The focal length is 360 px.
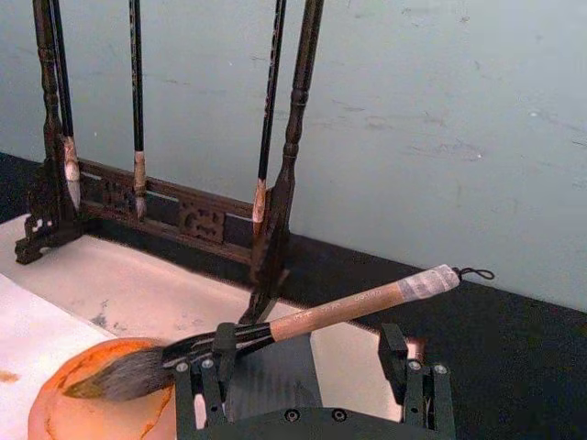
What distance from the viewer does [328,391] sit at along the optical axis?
28.0 cm

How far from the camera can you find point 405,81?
398mm

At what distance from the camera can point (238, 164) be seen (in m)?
0.509

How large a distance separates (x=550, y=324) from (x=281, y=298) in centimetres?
29.2

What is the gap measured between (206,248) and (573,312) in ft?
1.360

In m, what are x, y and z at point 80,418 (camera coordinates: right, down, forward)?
(-0.126, 0.118, 0.213)

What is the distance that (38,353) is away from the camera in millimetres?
276

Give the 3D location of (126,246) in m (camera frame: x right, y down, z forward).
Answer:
(-0.194, 0.030, 0.422)

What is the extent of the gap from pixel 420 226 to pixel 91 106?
519mm

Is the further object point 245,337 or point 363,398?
point 363,398

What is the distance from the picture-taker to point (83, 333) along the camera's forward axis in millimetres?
297

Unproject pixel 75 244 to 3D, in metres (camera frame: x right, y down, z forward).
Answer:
(-0.249, 0.027, 0.414)

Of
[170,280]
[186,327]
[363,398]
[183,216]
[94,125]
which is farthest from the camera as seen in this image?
[94,125]

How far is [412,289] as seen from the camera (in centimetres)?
20.7

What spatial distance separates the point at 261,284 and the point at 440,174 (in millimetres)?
252

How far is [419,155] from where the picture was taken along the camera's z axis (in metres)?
0.422

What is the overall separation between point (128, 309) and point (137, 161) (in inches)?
5.35

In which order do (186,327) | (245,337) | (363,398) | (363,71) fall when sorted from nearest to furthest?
1. (245,337)
2. (363,398)
3. (186,327)
4. (363,71)

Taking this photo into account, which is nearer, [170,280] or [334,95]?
[170,280]

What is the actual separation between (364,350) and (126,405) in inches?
7.67

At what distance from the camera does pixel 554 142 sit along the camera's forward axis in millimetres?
372

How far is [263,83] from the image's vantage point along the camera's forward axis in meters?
0.454

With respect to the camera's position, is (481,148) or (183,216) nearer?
(183,216)
